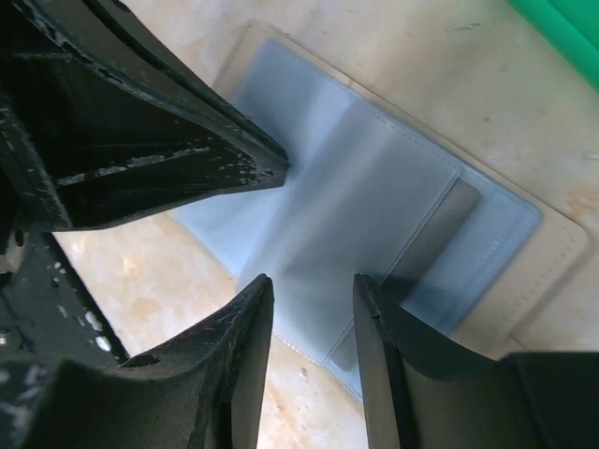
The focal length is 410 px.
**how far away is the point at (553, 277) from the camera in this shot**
About 12.4 centimeters

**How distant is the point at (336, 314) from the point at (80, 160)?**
About 10.5 centimeters

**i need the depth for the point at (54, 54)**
About 10.1 centimeters

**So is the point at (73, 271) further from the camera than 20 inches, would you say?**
No

